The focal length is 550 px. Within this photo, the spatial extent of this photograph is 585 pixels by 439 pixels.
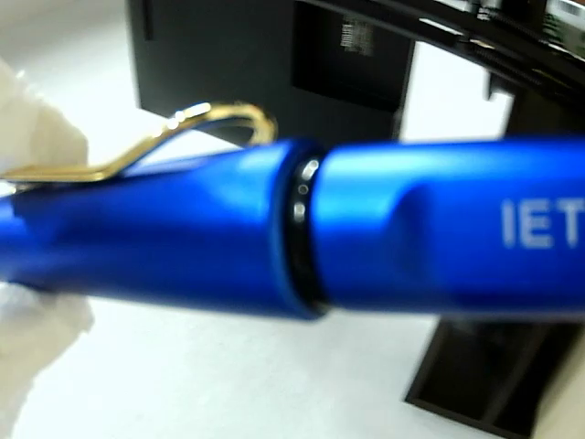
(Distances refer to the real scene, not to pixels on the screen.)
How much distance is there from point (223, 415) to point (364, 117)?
330mm

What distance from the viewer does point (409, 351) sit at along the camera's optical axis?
0.58 meters

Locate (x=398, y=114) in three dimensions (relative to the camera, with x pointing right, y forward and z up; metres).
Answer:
(0.080, 0.528, 0.117)

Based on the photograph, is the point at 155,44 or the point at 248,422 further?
the point at 155,44

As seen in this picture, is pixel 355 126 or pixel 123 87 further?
pixel 123 87

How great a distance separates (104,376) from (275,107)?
34.9 cm

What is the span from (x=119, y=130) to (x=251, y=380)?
0.51m

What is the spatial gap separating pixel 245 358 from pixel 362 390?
0.12 m

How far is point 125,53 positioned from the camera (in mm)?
1039

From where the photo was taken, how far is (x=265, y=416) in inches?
19.56

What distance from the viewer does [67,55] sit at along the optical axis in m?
1.02

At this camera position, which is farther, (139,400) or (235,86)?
(235,86)

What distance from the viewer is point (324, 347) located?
567 mm

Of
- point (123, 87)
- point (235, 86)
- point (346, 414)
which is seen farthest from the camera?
point (123, 87)

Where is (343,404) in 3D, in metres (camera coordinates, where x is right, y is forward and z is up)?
(0.025, 0.519, -0.172)

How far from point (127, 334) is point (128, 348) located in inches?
0.74

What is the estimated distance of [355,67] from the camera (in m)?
0.53

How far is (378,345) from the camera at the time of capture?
57.9 centimetres

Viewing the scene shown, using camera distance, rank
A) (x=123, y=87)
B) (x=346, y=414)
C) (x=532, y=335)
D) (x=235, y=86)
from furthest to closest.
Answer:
(x=123, y=87) > (x=235, y=86) > (x=346, y=414) > (x=532, y=335)

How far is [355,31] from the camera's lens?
0.51 metres

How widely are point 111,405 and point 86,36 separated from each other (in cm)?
95.8

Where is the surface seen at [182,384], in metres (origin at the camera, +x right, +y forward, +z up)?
(-0.135, 0.508, -0.151)

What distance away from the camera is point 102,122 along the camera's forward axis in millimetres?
846
